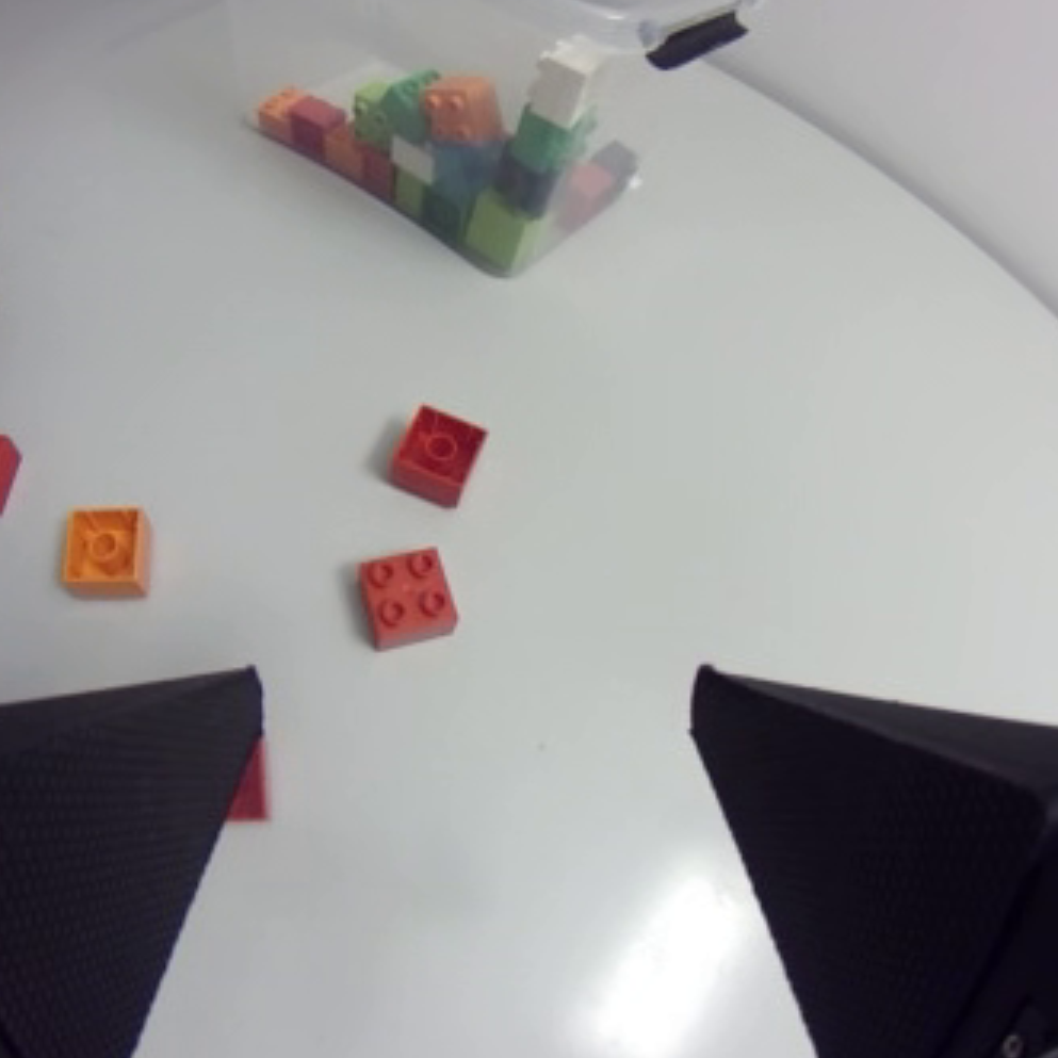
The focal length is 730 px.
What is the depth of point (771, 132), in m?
0.544
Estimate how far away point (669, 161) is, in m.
0.481
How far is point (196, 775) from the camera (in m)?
0.093
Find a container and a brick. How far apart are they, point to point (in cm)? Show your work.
Container: at (445, 75), depth: about 30.3 cm
Brick: at (410, 612), depth: about 27.4 cm
Difference in the image plane: about 24.4 cm
Depth difference = 30.3 - 27.4 = 2.9 cm
Total distance = sqrt(difference in the image plane^2 + depth difference^2) = sqrt(24.4^2 + 2.9^2) = 24.6 cm
